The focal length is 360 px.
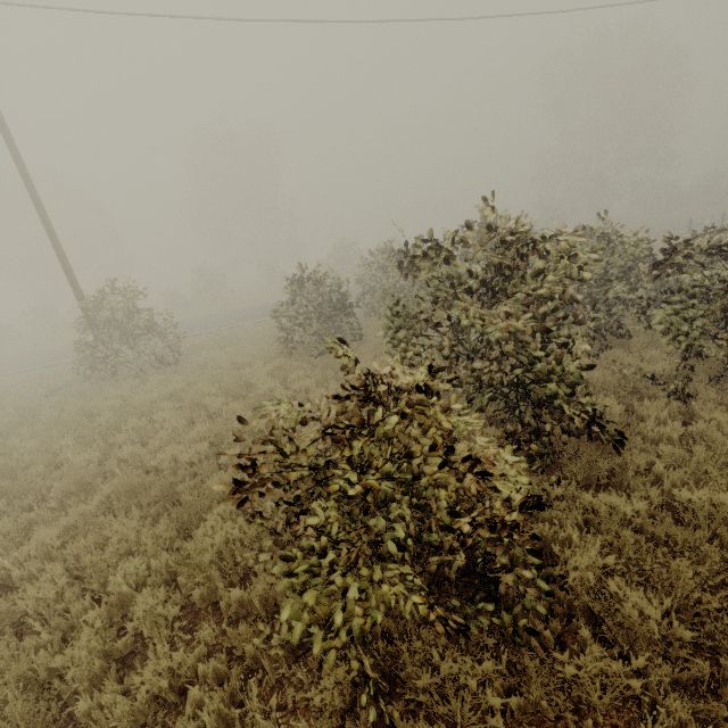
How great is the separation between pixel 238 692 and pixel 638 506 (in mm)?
4501

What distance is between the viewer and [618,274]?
8.25 meters

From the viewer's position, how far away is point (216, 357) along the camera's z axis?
14000 mm

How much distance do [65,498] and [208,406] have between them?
3.35 meters

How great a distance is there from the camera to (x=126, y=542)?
209 inches

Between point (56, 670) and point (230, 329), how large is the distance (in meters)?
17.0

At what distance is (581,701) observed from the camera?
296cm

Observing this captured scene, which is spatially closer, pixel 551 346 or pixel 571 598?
pixel 571 598

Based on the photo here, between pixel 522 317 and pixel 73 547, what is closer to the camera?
pixel 522 317

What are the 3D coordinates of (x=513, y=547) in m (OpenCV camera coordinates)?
(1.02, 1.25, 2.48)

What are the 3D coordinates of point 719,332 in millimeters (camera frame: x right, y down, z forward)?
(6054, -533, 6199)

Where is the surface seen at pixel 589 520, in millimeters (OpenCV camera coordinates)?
(2726, 1888, 4395)

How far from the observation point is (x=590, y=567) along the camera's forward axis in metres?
3.54

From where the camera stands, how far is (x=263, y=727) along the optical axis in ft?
9.58

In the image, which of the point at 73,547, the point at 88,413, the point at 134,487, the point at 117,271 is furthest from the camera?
the point at 117,271

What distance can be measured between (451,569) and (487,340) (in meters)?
3.47

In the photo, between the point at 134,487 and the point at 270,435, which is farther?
the point at 134,487

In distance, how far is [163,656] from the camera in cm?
356

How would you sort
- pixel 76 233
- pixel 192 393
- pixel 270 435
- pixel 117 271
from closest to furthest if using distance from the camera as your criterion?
pixel 270 435 → pixel 192 393 → pixel 76 233 → pixel 117 271

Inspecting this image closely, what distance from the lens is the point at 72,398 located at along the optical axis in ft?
38.7

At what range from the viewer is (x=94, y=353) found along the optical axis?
13.5 metres
